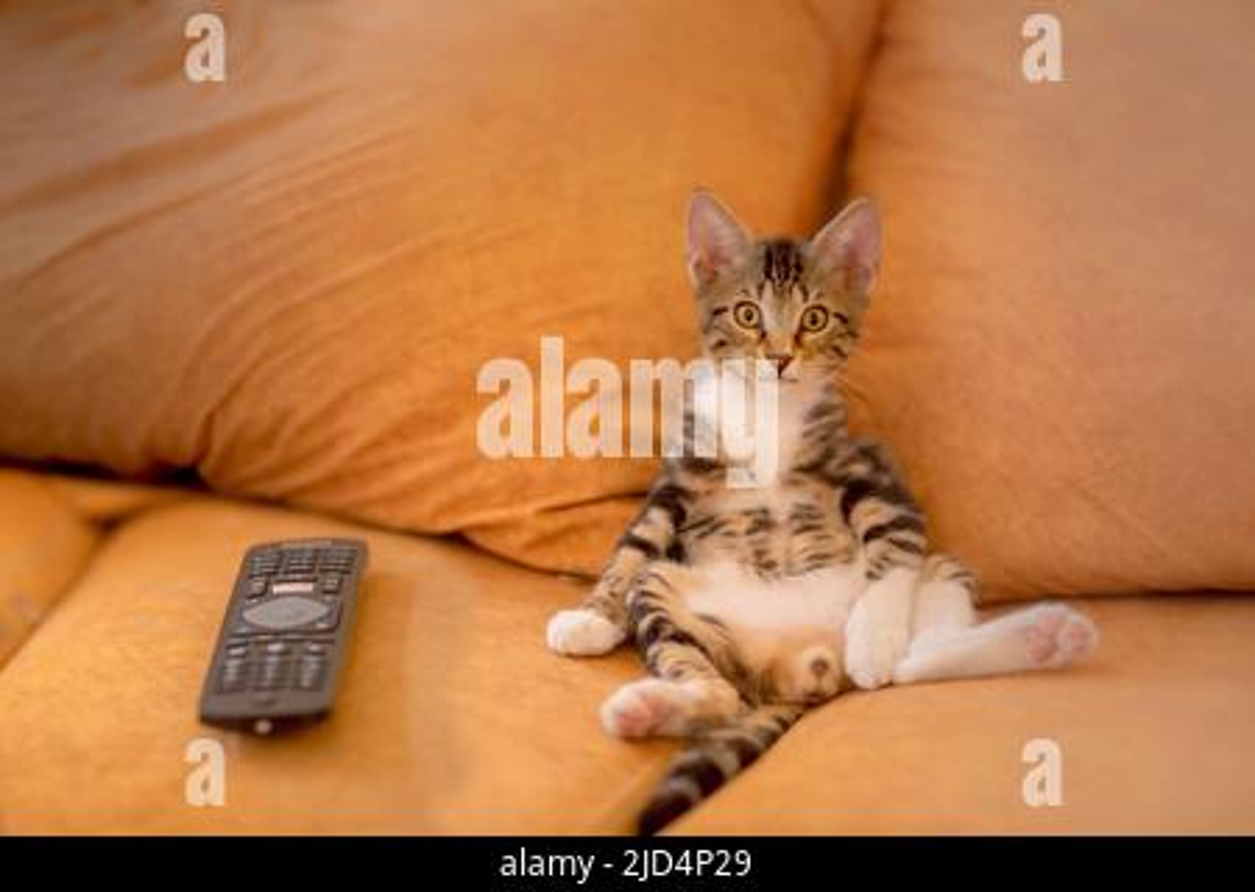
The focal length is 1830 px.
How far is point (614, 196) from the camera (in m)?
0.764
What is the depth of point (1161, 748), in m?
0.622
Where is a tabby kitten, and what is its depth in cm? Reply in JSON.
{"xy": [787, 539], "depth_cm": 75.0}
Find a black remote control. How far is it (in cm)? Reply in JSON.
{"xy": [285, 634], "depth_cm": 66.3}
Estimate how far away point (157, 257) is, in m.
0.771
